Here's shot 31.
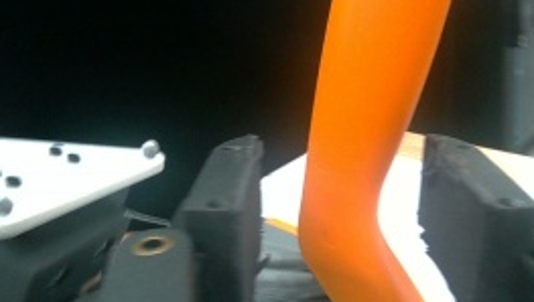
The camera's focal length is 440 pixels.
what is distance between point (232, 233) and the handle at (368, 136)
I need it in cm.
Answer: 3.3
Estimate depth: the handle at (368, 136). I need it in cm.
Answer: 8.7
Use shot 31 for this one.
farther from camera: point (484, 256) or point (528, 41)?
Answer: point (528, 41)
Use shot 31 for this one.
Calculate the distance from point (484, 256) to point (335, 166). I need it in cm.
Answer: 3.3
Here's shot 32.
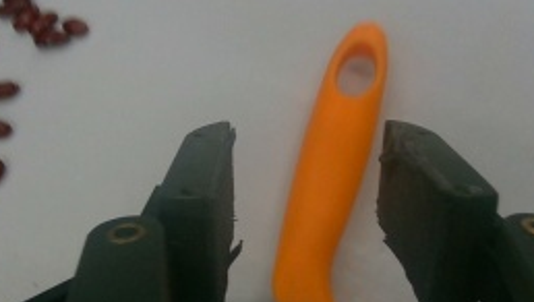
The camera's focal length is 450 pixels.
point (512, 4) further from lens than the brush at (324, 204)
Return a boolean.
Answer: true
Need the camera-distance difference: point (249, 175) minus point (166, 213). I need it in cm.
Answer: 10.1
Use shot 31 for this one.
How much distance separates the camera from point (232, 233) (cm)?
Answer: 7.6
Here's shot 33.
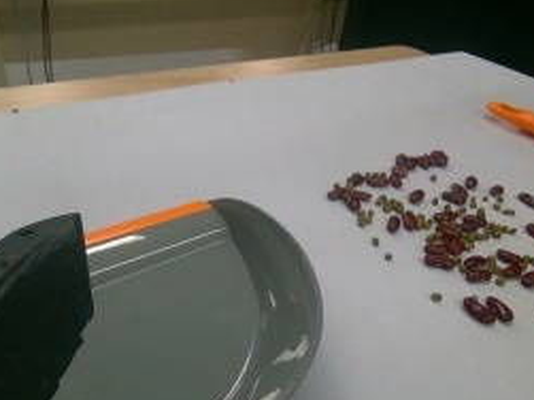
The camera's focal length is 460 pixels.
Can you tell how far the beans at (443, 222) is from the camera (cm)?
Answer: 29.2
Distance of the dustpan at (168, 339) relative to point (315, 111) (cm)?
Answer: 28.7
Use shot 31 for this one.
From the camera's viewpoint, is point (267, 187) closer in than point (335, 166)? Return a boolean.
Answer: false
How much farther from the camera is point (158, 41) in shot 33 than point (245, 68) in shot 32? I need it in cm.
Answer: 135.3
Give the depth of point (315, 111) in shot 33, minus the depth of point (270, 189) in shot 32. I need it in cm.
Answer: 25.4
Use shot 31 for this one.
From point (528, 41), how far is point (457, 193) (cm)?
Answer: 172.5
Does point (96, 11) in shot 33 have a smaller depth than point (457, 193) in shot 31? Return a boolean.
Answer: false
